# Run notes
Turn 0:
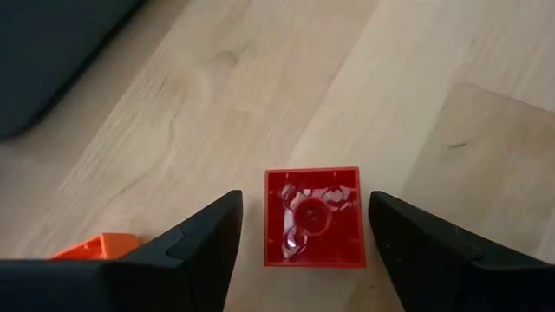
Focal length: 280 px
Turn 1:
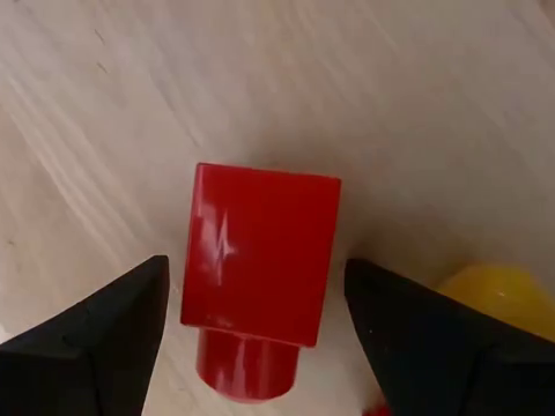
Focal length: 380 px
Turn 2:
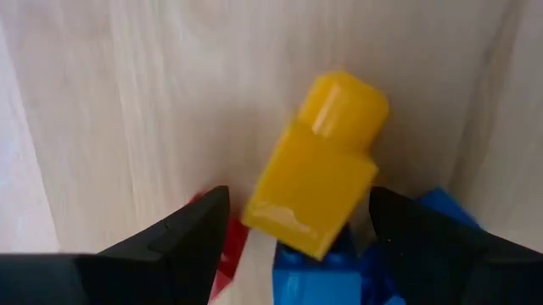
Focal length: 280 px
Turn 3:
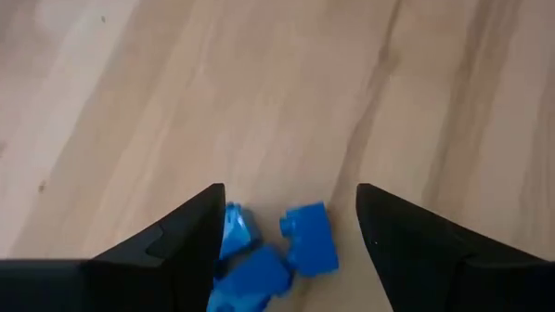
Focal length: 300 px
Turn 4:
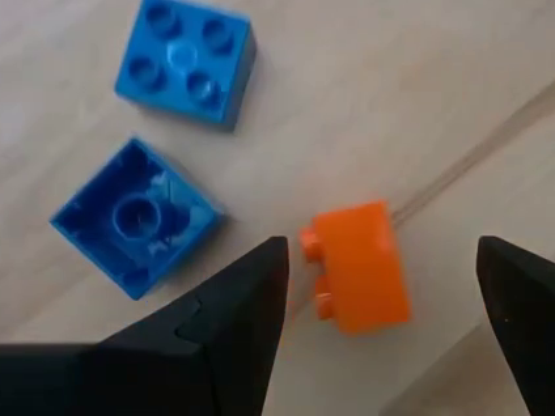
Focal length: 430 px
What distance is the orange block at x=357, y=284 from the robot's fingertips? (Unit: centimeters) about 1.6 cm
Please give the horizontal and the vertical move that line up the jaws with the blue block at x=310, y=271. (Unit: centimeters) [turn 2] right by 0.2 cm, then down by 1.4 cm
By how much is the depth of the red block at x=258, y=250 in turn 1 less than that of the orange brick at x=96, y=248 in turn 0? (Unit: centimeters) 2.4 cm
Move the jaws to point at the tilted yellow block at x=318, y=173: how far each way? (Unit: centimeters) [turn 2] right by 0.4 cm, then up by 2.1 cm
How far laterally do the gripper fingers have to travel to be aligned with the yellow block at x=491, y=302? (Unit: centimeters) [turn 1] right by 5.0 cm
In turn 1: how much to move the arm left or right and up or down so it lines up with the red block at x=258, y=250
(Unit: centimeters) left by 0.4 cm, then up by 2.2 cm
